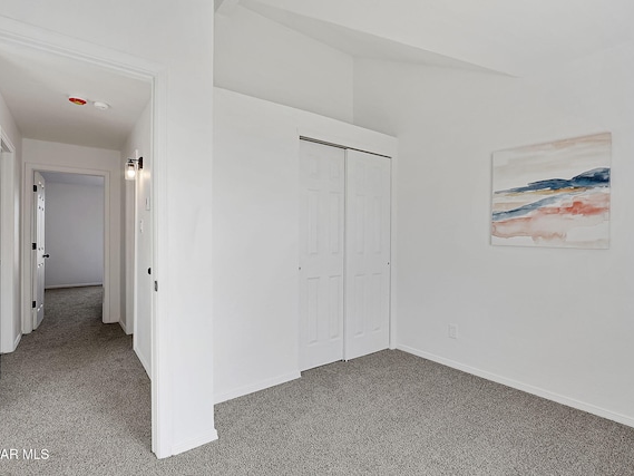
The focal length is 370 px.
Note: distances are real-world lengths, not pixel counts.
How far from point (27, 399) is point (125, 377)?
617mm

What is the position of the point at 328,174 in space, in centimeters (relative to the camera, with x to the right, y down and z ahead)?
(10, -56, 328)

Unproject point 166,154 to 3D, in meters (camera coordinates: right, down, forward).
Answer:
(-0.78, -0.43, 1.95)

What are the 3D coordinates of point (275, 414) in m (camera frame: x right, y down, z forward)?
(-0.26, 1.14, 2.42)

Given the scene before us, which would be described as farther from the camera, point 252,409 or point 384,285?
point 384,285

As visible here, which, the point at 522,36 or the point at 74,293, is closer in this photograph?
the point at 522,36

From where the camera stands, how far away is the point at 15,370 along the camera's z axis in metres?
3.16

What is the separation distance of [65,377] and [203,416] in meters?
1.66

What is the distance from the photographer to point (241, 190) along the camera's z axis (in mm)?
2720

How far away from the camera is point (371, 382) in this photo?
290cm

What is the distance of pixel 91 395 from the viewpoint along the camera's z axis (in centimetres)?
271

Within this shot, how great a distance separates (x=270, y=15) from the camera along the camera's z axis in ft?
11.2

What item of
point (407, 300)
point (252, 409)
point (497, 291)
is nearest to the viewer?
point (252, 409)

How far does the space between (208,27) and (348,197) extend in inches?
68.7

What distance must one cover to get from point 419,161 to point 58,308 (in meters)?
5.64

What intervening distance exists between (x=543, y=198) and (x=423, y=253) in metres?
1.12

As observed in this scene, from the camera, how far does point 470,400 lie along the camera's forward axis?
8.54 feet

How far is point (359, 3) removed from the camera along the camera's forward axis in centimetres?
232

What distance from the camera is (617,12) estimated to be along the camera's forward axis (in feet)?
6.66

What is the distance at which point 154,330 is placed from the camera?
1996 millimetres

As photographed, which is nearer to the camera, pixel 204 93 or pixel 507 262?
pixel 204 93

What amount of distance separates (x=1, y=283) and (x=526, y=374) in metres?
4.69

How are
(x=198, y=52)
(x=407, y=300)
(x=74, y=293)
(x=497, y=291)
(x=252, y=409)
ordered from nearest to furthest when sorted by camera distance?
(x=198, y=52)
(x=252, y=409)
(x=497, y=291)
(x=407, y=300)
(x=74, y=293)
